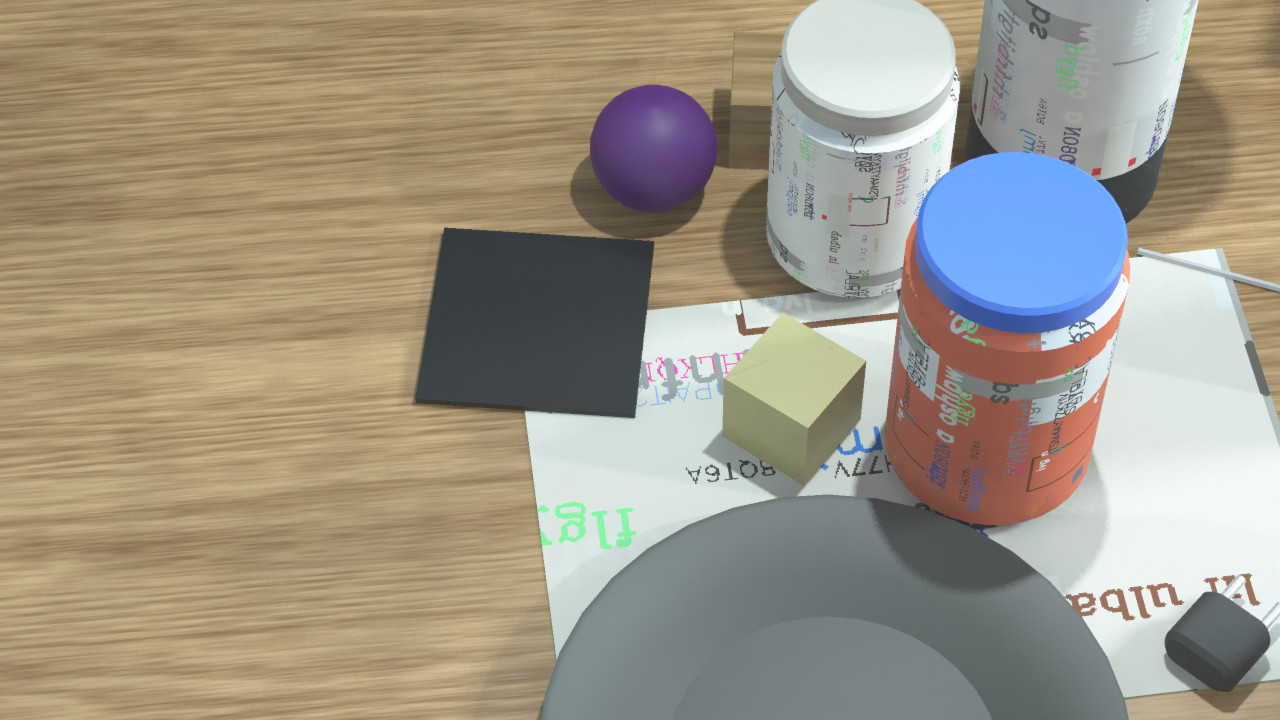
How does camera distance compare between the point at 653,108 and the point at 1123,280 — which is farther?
the point at 653,108

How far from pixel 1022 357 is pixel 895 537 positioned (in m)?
0.115

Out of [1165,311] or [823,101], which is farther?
[1165,311]

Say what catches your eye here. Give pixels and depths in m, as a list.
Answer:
- jar [1005, 336]: 1.019 m
- tile [537, 323]: 1.182 m

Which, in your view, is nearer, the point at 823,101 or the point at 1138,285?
the point at 823,101

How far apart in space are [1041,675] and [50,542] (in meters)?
0.407

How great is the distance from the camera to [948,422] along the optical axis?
1.069 meters

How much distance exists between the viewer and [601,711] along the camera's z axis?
3.471 feet

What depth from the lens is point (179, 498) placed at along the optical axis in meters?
1.135

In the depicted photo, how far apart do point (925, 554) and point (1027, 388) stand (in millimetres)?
95

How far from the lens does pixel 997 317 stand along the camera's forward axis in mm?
1010

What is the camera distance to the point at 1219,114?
1.255 metres

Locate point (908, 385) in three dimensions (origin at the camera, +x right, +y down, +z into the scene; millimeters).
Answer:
(106, 10, 1078)

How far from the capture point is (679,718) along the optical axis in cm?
106.6

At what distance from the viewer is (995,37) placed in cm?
114.7

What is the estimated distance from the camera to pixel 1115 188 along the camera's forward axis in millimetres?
1189

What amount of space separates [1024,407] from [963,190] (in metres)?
0.087

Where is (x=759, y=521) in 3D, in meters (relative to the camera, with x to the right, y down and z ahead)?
(0.048, 0.065, 1.104)
